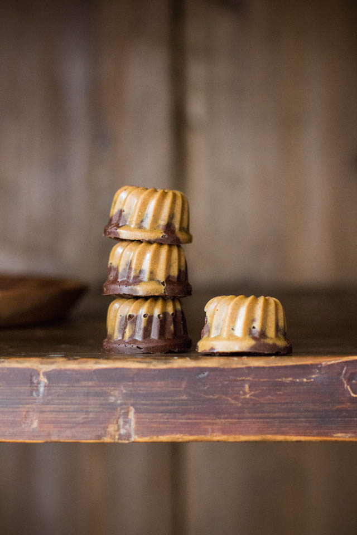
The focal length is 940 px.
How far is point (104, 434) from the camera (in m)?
0.393
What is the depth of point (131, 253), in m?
0.433
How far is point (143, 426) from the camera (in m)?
0.392
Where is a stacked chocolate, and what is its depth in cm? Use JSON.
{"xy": [146, 271], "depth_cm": 43.1}
